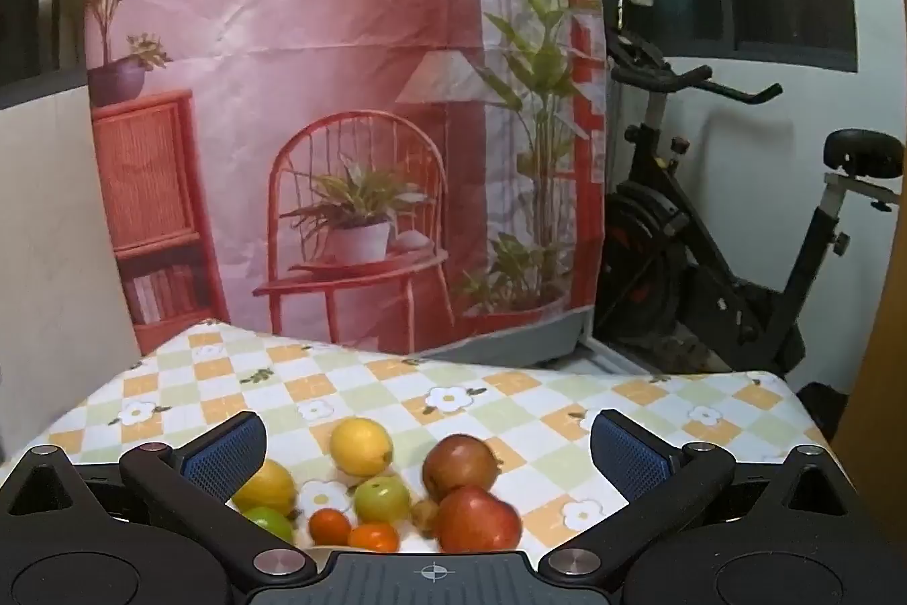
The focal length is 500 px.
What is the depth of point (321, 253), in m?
1.080
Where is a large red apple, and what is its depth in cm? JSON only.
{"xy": [475, 520], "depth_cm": 33.1}
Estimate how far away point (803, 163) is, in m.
1.065
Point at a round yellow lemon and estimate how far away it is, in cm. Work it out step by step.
Location: (359, 448)
Endpoints: (329, 443), (393, 451)
Apparent size = sqrt((393 - 329)**2 + (451 - 443)**2) = 64 px
Physical size ~ 6.0 cm
Distance = focal length * physical size / apparent size = 500 * 6.0 / 64 = 46.9 cm
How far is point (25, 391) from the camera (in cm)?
109.0
